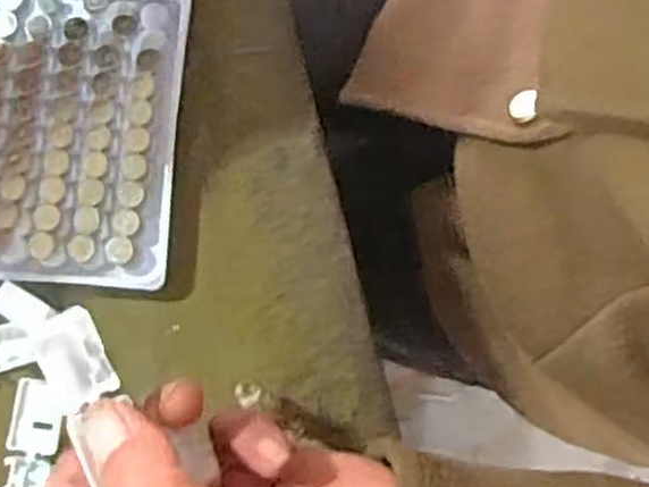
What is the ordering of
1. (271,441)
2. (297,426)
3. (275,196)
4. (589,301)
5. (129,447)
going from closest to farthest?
(129,447) < (271,441) < (297,426) < (275,196) < (589,301)

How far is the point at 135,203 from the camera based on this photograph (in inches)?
12.77

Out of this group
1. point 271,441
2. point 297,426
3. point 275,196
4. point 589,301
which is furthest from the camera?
point 589,301

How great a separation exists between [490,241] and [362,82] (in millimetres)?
147

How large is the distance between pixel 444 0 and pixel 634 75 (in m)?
0.239

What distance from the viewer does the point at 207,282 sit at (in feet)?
1.102

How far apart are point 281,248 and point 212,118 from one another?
6.3cm

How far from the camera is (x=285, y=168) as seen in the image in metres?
0.344

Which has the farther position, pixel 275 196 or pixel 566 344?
pixel 566 344

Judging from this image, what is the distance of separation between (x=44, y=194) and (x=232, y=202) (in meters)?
0.075

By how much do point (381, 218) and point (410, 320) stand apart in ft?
0.219

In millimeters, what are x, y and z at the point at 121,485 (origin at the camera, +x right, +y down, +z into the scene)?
(-54, 64, 222)

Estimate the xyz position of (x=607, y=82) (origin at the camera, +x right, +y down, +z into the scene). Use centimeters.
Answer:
(8.8, -5.0, 26.2)

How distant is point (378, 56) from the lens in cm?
50.2

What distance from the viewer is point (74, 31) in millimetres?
335

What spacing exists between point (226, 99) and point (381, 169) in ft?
0.672

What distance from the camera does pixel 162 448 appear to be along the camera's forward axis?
0.228 metres

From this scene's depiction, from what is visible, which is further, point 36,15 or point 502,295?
point 502,295

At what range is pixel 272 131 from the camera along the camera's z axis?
348 mm

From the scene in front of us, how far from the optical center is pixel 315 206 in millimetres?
340

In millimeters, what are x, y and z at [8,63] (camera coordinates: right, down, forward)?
(-133, -76, 335)

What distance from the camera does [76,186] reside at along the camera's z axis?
33.1 cm
